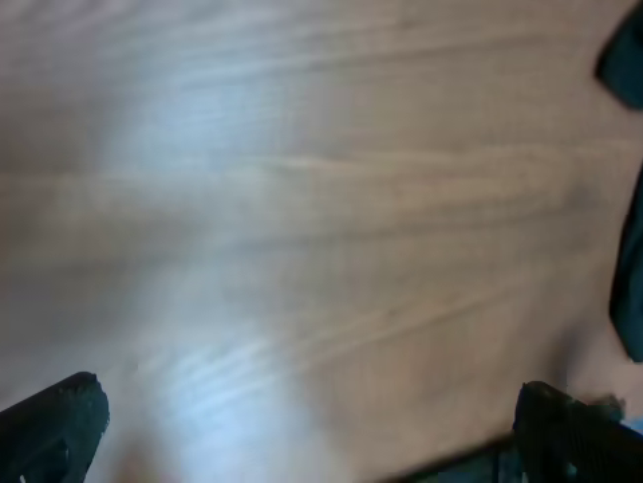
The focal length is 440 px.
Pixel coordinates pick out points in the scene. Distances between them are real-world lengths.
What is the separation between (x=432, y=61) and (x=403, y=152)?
90 mm

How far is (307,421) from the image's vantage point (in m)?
0.441

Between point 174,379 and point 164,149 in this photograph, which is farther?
point 174,379

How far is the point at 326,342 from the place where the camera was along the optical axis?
0.432m

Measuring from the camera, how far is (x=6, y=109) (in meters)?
0.290

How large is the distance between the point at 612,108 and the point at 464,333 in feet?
1.087

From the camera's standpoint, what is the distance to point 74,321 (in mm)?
333

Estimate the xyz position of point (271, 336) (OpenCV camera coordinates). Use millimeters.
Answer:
(-47, 88, 405)

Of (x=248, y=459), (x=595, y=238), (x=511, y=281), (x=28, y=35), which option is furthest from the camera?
(x=595, y=238)

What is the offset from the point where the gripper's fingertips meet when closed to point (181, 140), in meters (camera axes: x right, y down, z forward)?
(-0.107, -0.114, 0.245)

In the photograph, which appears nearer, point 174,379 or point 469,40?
point 174,379

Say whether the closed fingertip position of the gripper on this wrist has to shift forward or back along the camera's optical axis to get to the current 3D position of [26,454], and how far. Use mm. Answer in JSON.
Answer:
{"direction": "back", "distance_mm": 26}

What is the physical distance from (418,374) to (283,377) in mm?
163

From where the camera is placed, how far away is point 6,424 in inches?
2.60

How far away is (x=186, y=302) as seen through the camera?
367mm

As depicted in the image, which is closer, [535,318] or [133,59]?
[133,59]

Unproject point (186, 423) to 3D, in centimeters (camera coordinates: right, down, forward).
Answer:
(-12.2, 16.4, 38.8)

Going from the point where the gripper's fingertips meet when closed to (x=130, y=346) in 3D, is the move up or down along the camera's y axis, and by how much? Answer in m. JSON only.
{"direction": "down", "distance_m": 0.053}

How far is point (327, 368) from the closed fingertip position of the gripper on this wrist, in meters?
0.356

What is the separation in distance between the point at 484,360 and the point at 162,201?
41.1cm

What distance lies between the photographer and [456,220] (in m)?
0.468

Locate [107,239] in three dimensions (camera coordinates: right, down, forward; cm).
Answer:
(-16.5, -0.2, 33.2)

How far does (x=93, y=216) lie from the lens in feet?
1.065

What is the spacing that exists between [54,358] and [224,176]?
196 millimetres

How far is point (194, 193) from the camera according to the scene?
1.155ft

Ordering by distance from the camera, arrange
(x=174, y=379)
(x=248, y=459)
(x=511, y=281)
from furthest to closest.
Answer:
(x=511, y=281) → (x=248, y=459) → (x=174, y=379)

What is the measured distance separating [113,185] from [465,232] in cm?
35.1
